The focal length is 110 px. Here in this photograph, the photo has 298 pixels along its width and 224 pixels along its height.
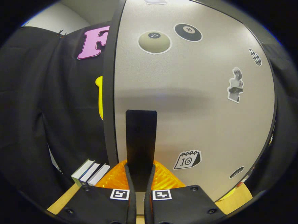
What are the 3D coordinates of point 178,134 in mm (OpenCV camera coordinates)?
(40, 34, 144)

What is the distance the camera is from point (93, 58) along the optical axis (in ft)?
1.869

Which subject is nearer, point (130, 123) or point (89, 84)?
point (130, 123)

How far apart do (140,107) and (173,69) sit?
2.82 inches

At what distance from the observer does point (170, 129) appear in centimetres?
14.3

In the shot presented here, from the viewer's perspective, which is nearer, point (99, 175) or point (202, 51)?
point (202, 51)

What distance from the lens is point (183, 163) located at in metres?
0.153

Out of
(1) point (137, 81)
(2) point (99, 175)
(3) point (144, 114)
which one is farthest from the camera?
(2) point (99, 175)

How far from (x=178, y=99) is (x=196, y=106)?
1.07 inches

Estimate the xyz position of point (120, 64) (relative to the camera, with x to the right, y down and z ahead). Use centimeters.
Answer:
(-3.7, -7.5, 13.3)

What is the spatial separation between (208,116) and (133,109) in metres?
0.104

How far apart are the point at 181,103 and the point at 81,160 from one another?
32.58 inches

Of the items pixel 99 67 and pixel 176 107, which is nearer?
pixel 176 107

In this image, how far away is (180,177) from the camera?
0.159 m

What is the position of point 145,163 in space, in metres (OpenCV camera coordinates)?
(-0.003, 0.063, 0.107)

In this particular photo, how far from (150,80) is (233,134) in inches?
6.43

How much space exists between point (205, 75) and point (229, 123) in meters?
0.091

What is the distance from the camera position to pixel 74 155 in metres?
0.618

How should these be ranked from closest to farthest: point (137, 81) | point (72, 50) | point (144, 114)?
point (144, 114), point (137, 81), point (72, 50)

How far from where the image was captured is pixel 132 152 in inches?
4.16

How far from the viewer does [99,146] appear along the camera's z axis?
0.618 meters

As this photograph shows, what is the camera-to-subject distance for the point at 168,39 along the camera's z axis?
125 mm

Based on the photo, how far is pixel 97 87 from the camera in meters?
0.585
